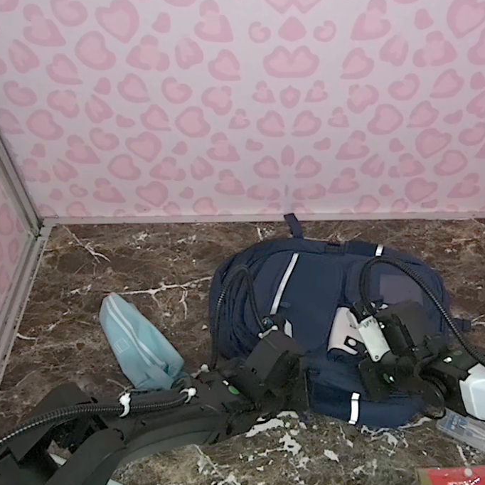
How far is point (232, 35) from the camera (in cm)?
94.9
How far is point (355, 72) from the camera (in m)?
0.996
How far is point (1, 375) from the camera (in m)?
0.997
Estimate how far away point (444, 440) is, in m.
0.902
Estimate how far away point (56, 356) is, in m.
1.013
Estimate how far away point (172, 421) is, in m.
0.558
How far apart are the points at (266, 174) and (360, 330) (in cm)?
48.4
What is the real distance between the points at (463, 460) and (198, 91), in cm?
81.2
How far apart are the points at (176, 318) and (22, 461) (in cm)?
58.9
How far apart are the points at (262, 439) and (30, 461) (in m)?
0.487
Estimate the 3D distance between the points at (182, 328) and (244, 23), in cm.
57.4
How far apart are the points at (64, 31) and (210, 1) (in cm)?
26.4
